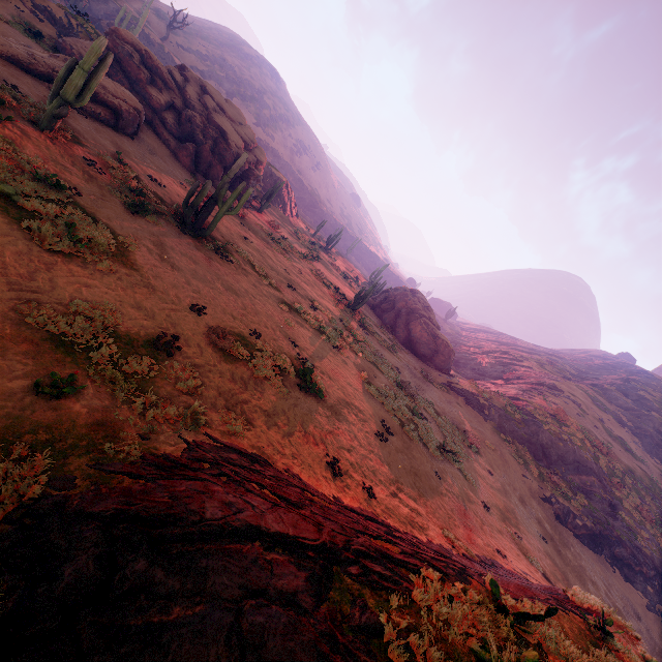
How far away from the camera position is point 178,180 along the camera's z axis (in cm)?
1825

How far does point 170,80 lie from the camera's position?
71.3 ft

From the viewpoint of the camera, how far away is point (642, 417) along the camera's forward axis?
47750mm

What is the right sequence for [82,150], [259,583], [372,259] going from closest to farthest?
[259,583] < [82,150] < [372,259]

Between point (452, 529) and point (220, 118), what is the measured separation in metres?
27.9

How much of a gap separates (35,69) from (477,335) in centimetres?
7285

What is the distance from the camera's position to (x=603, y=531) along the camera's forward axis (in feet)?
80.6

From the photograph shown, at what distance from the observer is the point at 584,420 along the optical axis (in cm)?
3759

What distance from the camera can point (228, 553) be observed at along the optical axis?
3168 millimetres

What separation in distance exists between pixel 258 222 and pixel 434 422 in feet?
63.7

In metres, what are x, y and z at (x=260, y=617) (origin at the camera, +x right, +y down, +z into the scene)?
(-0.59, 2.36, 2.74)

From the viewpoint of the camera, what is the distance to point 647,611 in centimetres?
2159

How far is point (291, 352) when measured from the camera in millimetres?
12250

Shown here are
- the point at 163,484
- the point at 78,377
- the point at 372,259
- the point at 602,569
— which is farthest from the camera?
the point at 372,259

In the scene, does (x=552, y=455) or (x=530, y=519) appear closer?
(x=530, y=519)

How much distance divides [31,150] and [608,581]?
1422 inches

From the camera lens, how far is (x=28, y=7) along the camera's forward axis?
18375 millimetres

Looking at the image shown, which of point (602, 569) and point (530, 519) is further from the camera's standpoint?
point (602, 569)

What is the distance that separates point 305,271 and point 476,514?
18.6 m

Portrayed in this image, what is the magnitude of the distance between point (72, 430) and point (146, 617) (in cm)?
303

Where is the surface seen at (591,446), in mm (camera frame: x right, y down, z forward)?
(24524, 10872, 31203)

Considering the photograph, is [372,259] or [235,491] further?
[372,259]

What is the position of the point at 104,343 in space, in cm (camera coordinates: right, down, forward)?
(-419, 24, 614)
